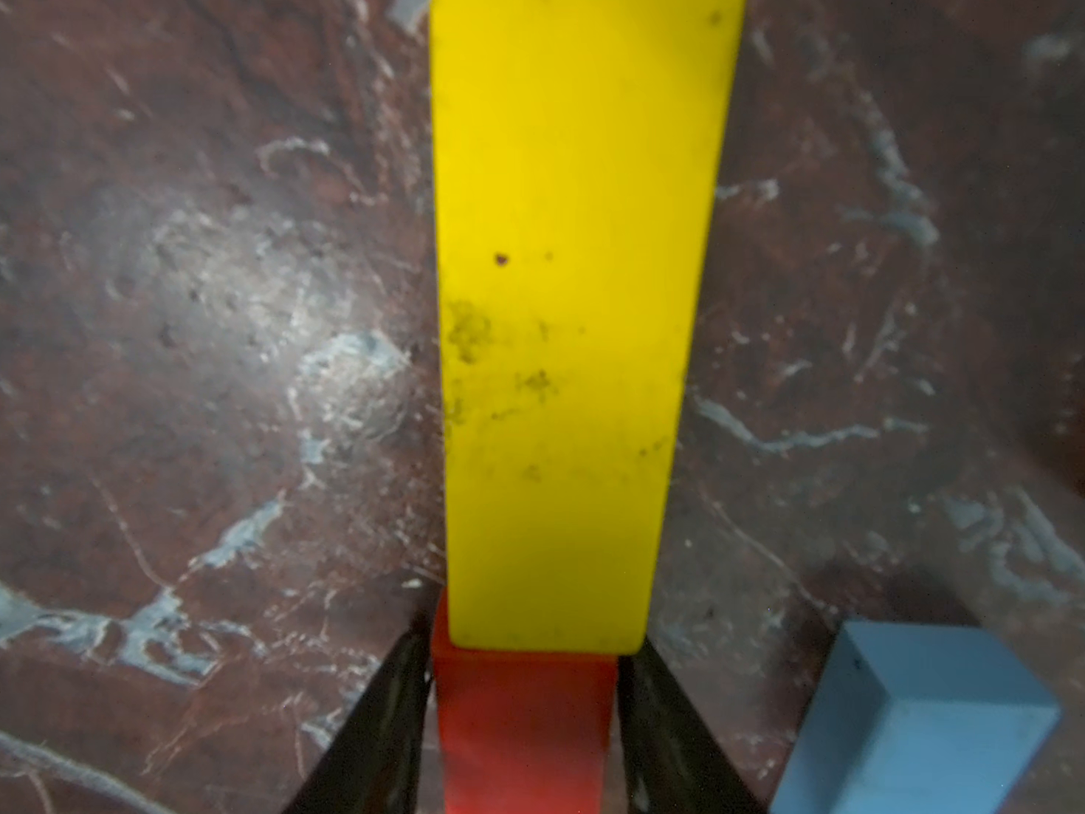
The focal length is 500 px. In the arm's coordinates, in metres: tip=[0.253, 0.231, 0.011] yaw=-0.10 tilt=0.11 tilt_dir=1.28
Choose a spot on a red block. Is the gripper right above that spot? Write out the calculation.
Red block: pixel (525, 742)
Going straight down, the gripper lands at: (522, 655)
Offset right in the picture ~ -0.001 m
Offset up in the picture ~ -0.004 m
Picture right, in the arm's axes = (cos(yaw), sin(yaw)) = (cos(-0.10), sin(-0.10)) = (0.995, -0.100)
Picture up, in the arm's axes = (-sin(yaw), cos(yaw)) = (0.100, 0.995)
Move = offset right * picture right + offset up * picture up = -0.001 * (0.995, -0.100) + (-0.004) * (0.100, 0.995) = (-0.001, -0.004) m
Goal = tip + move = (0.253, 0.231) + (-0.001, -0.004) = (0.252, 0.227) m
Length of the move = sqrt((-0.001)**2 + (-0.004)**2) = 0.004 m
Lined up (within 0.02 m)? 0.004 < 0.02, so yes
